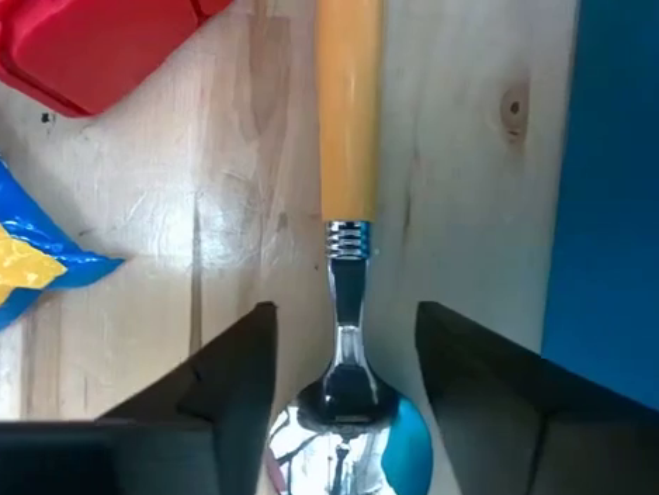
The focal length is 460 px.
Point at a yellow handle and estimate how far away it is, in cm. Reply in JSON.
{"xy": [349, 35], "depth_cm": 9.2}
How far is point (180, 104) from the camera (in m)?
0.106
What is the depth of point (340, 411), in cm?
9.3
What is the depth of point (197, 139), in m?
0.107
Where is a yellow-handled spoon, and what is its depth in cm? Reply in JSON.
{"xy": [349, 456], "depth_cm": 9.2}
